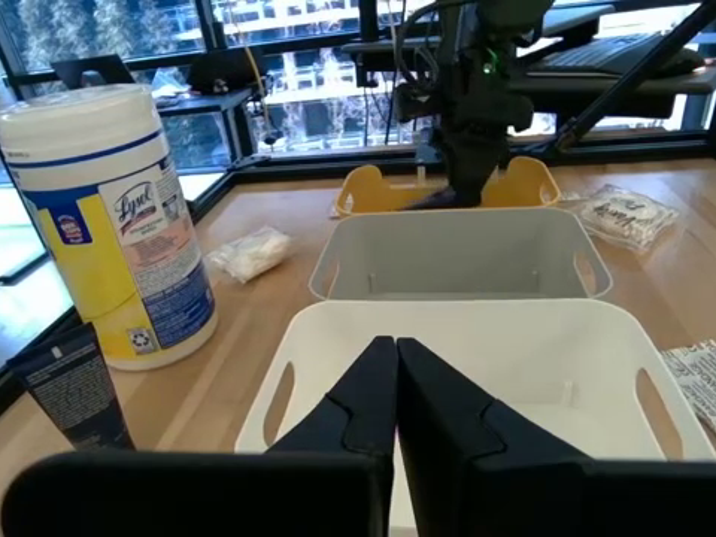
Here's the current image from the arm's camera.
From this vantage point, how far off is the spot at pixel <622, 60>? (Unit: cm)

92.0 cm

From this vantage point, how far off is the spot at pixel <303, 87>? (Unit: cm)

327.7 cm

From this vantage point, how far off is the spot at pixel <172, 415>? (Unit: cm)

34.9 cm

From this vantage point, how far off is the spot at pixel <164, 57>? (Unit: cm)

317.1 cm

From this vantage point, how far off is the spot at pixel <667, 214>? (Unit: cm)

50.5 cm

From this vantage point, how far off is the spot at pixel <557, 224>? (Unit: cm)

38.8 cm

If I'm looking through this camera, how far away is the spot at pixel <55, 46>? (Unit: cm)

336.2 cm

